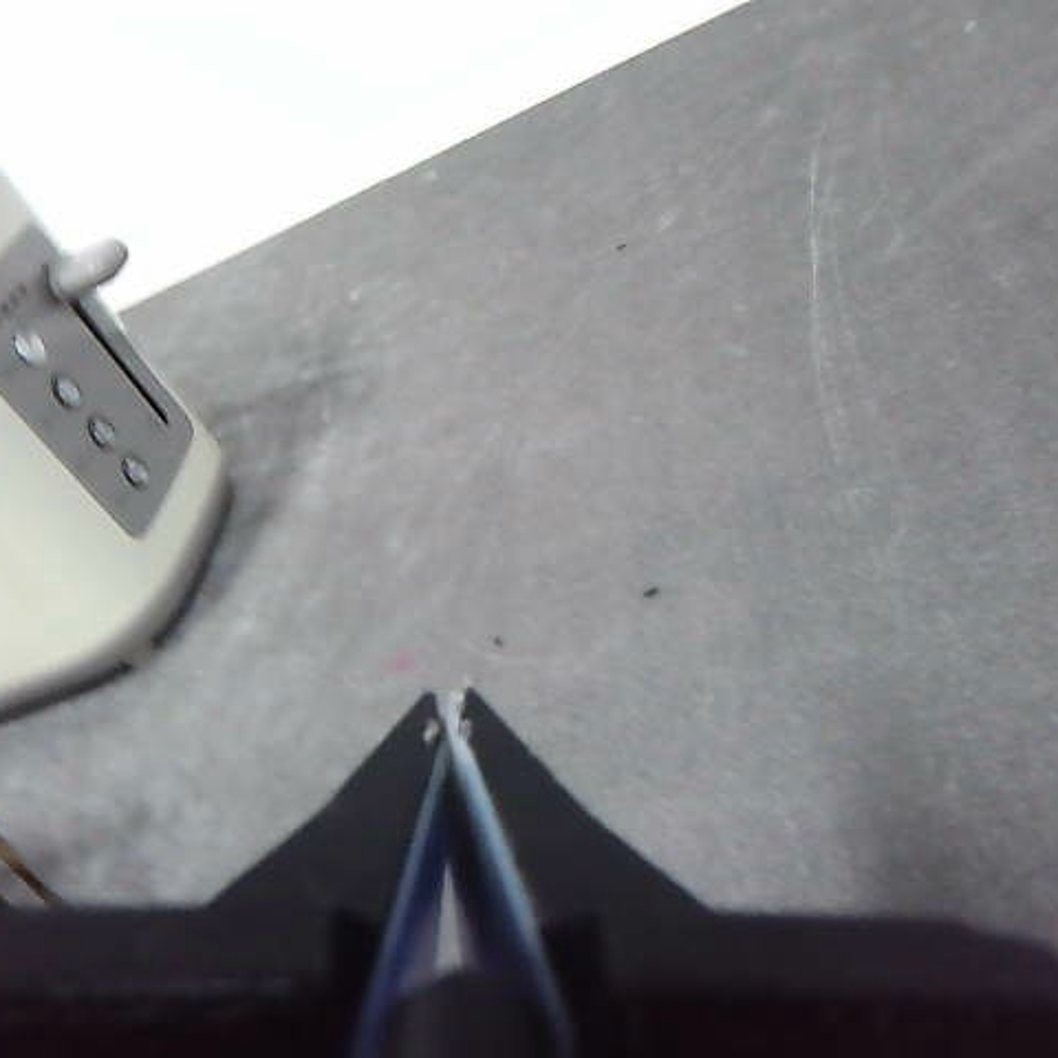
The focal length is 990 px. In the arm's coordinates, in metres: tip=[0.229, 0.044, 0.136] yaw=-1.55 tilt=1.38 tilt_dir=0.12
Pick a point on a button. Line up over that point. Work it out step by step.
Button: at (31, 347)
Going straight down, the gripper lands: below the picture
Offset right in the picture ≈ -0.167 m
Offset up in the picture ≈ 0.263 m
Picture right, in the arm's axes = (cos(yaw), sin(yaw)) = (cos(-1.55), sin(-1.55)) = (0.021, -1.000)
Picture up, in the arm's axes = (-sin(yaw), cos(yaw)) = (1.000, 0.021)
Move = offset right · picture right + offset up · picture up = -0.167 · (0.021, -1.000) + 0.263 · (1.000, 0.021) = (0.259, 0.173) m
Target = tip + move = (0.229, 0.044) + (0.259, 0.173) = (0.488, 0.217) m
Length of the move = √(0.259² + 0.173²) = 0.311 m
Lined up already (within 0.02 m)? 0.311 ≥ 0.02, so no
